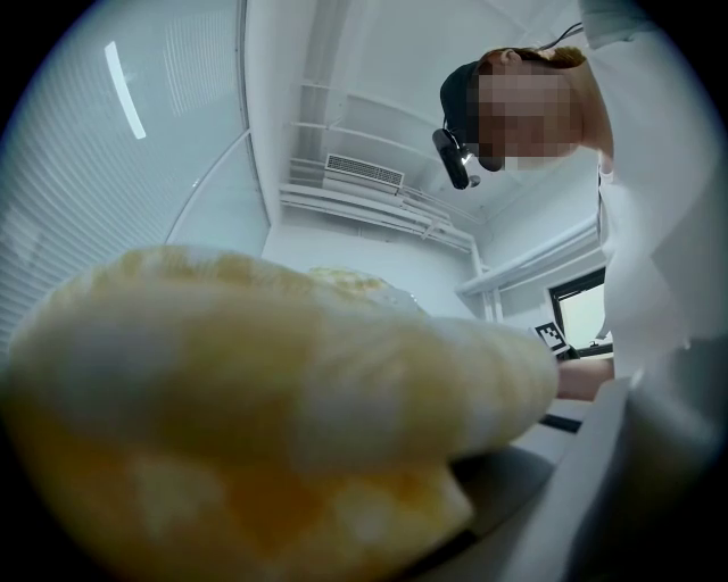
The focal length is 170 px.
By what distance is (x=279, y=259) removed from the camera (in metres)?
1.870

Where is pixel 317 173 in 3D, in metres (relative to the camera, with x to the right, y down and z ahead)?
(-0.626, -1.534, 1.935)

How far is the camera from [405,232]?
2.700 metres

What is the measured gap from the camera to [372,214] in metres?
2.089

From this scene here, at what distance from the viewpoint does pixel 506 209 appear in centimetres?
211.4

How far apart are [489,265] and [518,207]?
39.36 inches

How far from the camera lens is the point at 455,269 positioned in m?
2.793

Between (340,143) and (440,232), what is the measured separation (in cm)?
184.7

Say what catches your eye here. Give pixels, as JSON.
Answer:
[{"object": "yellow cloth", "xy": [273, 408]}]

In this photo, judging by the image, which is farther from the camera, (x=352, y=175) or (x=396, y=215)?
(x=396, y=215)

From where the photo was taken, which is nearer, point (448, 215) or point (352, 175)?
point (352, 175)

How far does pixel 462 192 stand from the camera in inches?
89.70

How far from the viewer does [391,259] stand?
7.905 ft

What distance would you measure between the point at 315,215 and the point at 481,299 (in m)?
2.909

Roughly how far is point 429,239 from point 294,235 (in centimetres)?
217.1

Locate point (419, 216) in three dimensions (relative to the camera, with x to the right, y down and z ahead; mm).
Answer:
(693, -992, 2114)

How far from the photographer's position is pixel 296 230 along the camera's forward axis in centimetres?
208.7
